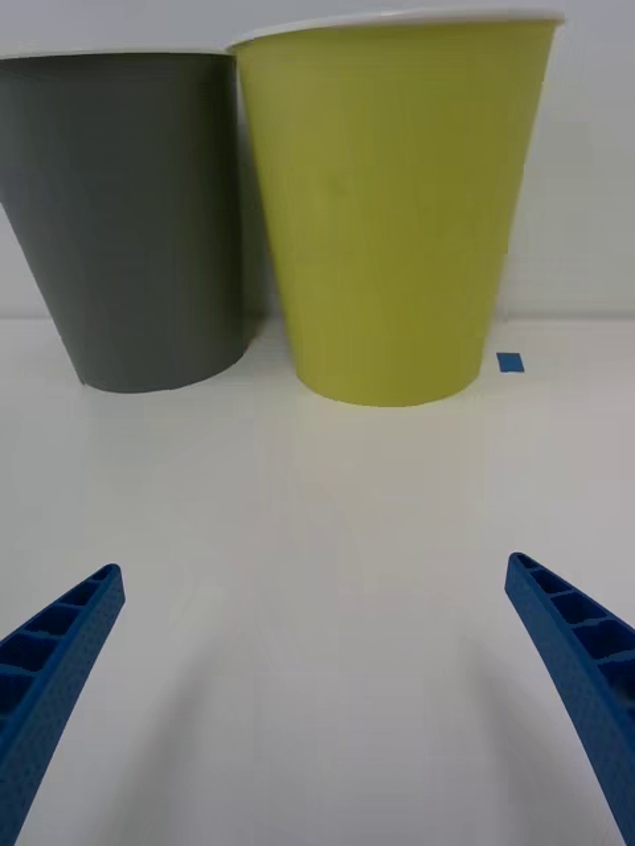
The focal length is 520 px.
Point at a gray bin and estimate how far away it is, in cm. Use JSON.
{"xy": [132, 225], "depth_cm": 35.0}
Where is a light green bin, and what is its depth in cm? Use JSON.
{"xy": [390, 212], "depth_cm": 29.9}
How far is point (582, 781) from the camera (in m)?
0.170
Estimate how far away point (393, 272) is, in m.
0.323
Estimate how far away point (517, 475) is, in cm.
30.8
